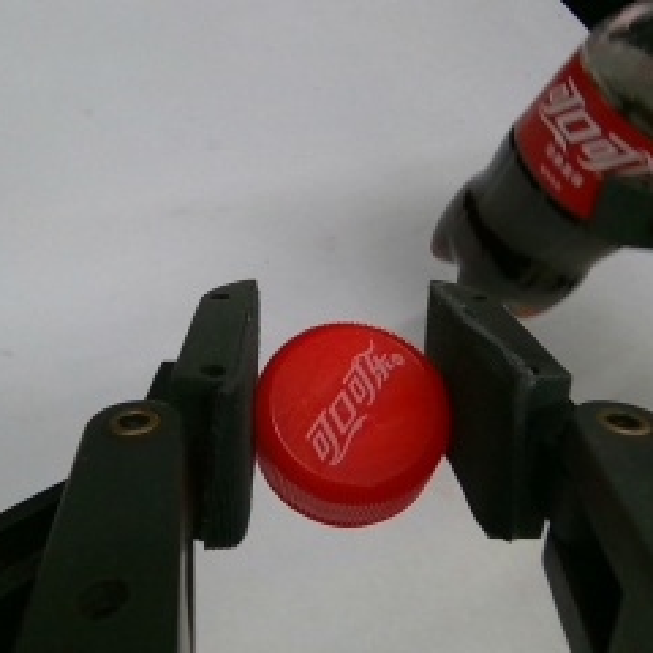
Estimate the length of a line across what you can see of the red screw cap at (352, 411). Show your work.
True span: about 3.2 cm
Edge pixels: (352, 322), (352, 526)
Span in pixels = 526 - 322 = 204 px
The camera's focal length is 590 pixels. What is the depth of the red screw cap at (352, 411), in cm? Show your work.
Depth = focal length * true span / span in pixels = 590 * 3.2 / 204 = 9.3 cm
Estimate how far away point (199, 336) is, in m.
0.091
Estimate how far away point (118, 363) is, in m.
0.240
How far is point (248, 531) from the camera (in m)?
0.226
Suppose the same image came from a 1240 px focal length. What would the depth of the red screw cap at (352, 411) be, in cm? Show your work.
Depth = focal length * true span / span in pixels = 1240 * 3.2 / 204 = 19.5 cm
